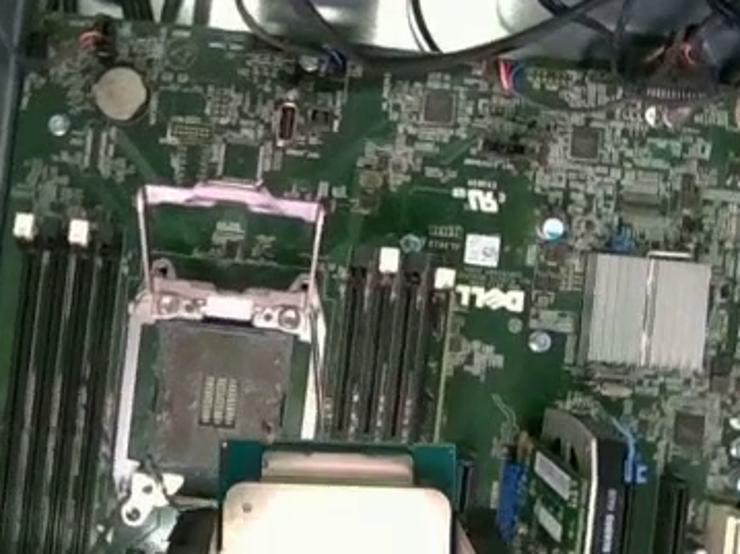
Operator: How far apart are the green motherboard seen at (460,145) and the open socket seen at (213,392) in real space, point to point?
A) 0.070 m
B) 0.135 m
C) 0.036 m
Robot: B
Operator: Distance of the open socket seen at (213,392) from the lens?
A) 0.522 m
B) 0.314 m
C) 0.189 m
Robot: B
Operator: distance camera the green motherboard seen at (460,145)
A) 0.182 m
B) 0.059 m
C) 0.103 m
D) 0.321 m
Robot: D
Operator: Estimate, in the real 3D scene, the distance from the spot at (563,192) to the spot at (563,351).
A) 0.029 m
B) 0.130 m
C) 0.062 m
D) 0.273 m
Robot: C
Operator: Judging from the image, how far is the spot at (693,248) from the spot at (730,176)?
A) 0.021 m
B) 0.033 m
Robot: B
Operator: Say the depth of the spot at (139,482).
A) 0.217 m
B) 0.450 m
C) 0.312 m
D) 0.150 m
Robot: C
